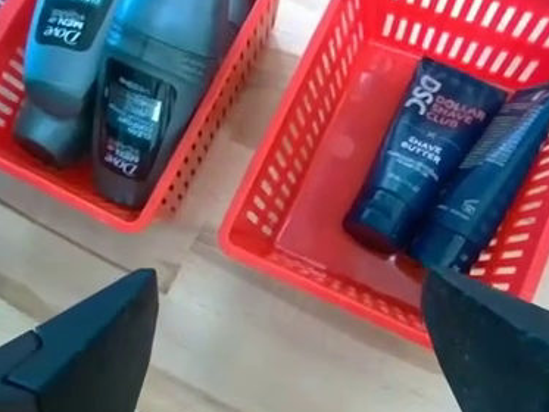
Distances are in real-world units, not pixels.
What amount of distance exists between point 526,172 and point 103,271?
0.206 meters

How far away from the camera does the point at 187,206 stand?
251 mm

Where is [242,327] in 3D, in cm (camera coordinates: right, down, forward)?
(-1.6, 6.0, 23.4)

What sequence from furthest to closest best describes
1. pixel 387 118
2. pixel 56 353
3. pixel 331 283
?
pixel 387 118
pixel 331 283
pixel 56 353

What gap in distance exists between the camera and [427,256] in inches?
8.19

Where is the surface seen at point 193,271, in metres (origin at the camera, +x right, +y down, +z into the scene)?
(-0.041, 0.033, 0.243)

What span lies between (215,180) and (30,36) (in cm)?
10.8

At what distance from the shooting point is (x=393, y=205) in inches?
8.32

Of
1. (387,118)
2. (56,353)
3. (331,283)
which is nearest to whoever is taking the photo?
(56,353)

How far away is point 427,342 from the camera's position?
168 mm

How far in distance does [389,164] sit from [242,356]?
115 millimetres

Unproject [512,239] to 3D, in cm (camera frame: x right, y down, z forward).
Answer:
(9.6, 1.3, 19.8)

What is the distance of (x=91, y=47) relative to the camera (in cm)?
20.4

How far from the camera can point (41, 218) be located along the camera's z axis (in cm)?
25.8

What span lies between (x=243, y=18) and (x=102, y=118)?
80 mm

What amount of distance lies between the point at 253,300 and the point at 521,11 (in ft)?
0.577

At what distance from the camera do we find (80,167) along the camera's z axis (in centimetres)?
23.6

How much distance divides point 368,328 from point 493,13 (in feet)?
0.501

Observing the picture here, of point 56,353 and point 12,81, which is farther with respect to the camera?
point 12,81

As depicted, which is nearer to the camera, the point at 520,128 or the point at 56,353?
the point at 56,353

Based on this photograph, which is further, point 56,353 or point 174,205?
point 174,205

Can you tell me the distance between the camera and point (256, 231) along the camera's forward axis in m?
0.215

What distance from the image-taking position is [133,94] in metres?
0.195
